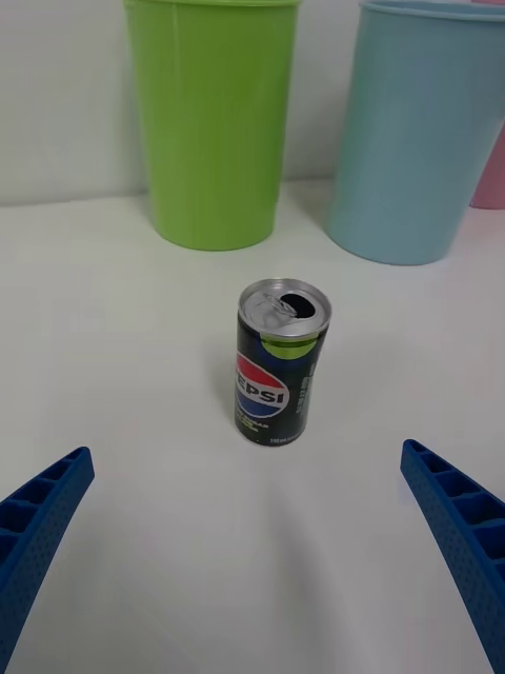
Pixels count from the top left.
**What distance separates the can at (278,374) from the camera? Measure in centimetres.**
23.0

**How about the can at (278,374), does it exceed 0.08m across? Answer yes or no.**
no

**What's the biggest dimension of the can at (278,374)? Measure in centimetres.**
10.9

